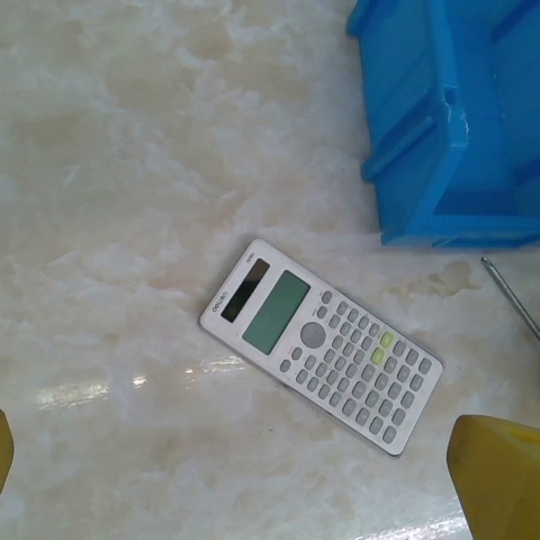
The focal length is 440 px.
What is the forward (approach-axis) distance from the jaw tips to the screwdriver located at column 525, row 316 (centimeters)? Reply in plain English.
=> Roughly 23.7 cm.
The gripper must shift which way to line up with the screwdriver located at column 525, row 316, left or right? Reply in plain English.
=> Right.
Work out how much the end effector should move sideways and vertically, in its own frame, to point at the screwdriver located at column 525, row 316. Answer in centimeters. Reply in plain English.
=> It's 24.0 cm to the right and 11.5 cm down in the gripper's frame.
